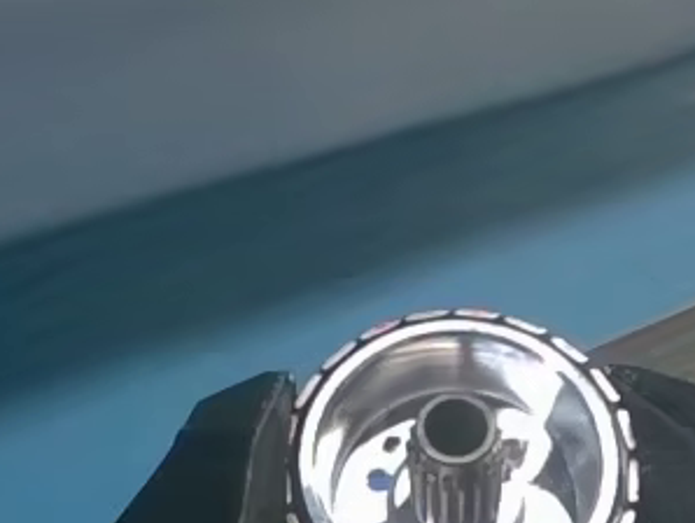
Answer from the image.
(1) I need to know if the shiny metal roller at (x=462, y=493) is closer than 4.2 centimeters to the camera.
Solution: no
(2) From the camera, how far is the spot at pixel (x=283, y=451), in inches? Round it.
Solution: 4 inches
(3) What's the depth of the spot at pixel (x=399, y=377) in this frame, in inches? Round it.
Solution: 4 inches
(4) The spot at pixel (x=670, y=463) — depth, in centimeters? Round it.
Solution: 8 centimeters
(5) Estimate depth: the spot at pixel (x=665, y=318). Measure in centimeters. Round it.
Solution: 32 centimeters
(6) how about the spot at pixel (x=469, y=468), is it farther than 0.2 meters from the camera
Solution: no
